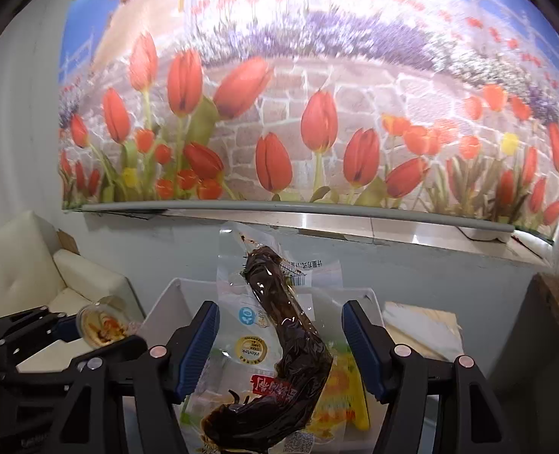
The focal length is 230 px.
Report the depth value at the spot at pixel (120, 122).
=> About 0.383 metres.
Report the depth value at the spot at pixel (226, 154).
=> About 0.381 metres.
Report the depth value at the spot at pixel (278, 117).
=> About 0.336 metres.
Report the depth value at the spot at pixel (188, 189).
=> About 0.424 metres.
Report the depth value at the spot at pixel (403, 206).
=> About 0.364 metres.
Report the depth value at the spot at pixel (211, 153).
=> About 0.386 metres.
